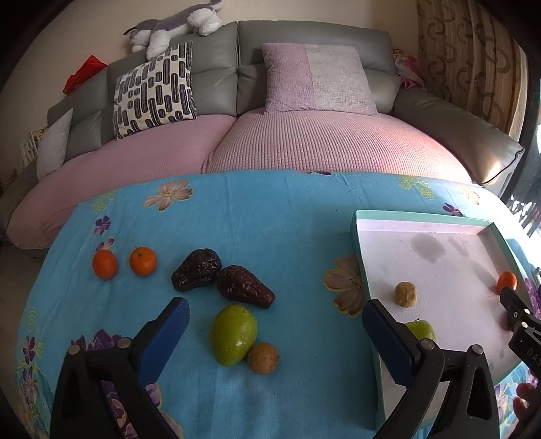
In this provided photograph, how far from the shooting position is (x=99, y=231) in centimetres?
25.4

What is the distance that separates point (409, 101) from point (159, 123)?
1.027 meters

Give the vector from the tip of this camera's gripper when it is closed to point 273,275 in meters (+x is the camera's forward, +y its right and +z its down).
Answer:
(0.077, 0.000, 0.003)

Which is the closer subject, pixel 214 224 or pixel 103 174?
pixel 214 224

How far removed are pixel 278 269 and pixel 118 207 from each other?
30.5 centimetres

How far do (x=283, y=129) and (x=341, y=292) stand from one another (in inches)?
17.03

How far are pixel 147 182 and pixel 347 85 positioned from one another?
672 millimetres

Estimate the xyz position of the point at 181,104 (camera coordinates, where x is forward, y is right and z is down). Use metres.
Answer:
(0.591, -0.343, -0.492)

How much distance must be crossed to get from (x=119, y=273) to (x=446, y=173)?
682 millimetres

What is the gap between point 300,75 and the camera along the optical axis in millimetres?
534

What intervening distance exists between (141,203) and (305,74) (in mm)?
636

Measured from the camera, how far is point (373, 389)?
4.88 inches

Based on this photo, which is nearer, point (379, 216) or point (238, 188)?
point (379, 216)

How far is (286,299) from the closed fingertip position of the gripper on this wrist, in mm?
64

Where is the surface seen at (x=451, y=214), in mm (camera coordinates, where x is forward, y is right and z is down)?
(255, 303, -40)

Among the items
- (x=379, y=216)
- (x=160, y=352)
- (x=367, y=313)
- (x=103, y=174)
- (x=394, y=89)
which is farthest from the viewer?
(x=394, y=89)

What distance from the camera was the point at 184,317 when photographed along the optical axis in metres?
0.097

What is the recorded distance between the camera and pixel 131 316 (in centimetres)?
17.2

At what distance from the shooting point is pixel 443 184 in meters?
0.313

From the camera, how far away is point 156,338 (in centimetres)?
6.9

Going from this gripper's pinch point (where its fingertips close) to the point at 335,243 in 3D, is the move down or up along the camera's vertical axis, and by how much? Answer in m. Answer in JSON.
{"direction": "up", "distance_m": 0.028}

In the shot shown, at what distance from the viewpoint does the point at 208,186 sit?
31.1 centimetres

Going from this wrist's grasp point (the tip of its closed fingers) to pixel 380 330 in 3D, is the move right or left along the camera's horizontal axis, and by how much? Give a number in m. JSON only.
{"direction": "right", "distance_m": 0.051}

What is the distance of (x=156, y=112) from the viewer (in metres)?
0.572

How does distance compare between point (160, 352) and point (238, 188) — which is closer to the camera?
point (160, 352)

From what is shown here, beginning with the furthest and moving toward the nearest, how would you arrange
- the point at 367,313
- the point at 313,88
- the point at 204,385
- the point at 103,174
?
the point at 313,88, the point at 103,174, the point at 204,385, the point at 367,313

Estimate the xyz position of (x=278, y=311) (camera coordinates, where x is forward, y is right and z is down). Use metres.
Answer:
(0.181, 0.004, 0.067)
